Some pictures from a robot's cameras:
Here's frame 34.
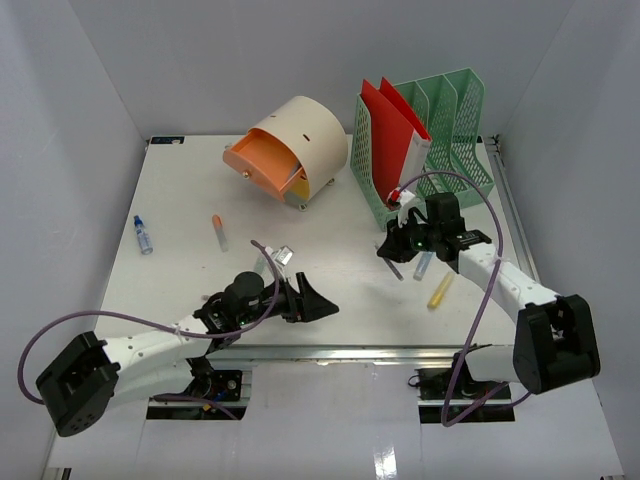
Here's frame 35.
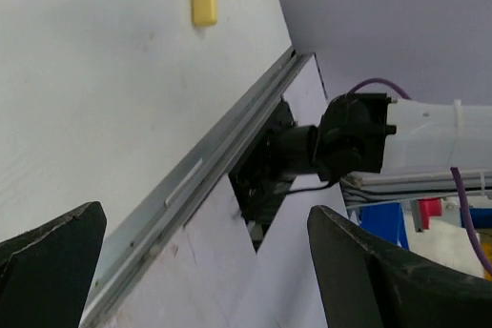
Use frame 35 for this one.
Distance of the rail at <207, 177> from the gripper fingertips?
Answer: roughly 23.6 cm
